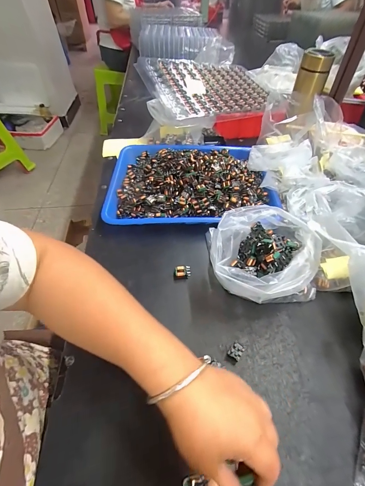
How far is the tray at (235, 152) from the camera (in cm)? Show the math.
Endpoints: (102, 205), (282, 204)
Physical size ~ 37.1 cm
Apparent size = sqrt((282 - 102)**2 + (205 - 204)**2) = 180 px
Focal length ~ 250 px
Depth = focal length * physical size / apparent size = 250 * 37.1 / 180 = 51.5 cm
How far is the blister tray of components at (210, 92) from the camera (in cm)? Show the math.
Endpoints: (145, 86), (268, 94)
Physical size ~ 32.4 cm
Apparent size = sqrt((268 - 145)**2 + (94 - 86)**2) = 123 px
Depth = focal length * physical size / apparent size = 250 * 32.4 / 123 = 65.9 cm
